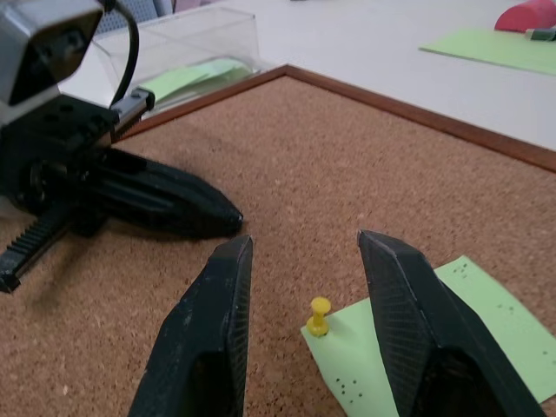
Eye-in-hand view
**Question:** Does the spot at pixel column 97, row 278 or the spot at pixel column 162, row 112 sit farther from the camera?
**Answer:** spot at pixel column 162, row 112

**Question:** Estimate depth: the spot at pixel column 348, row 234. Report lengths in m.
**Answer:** 0.160

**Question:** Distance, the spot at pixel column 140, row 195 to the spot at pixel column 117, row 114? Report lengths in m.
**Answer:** 0.042

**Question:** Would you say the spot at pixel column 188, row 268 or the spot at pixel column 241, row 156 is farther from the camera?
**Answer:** spot at pixel column 241, row 156

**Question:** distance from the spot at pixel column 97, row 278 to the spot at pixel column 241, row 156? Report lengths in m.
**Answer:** 0.111

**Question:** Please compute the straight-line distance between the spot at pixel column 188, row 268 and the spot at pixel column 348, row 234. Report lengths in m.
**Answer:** 0.075

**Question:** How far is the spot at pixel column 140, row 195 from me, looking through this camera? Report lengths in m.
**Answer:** 0.155

